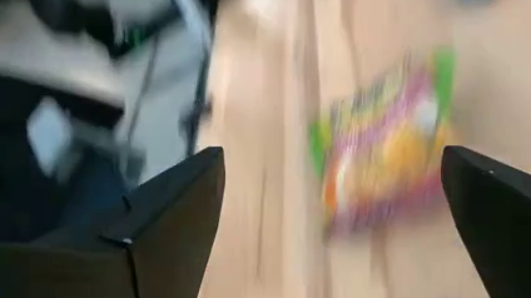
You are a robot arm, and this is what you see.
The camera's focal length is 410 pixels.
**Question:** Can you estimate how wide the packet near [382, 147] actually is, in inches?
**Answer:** 3.9 in

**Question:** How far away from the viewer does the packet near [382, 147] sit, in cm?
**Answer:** 28.3 cm

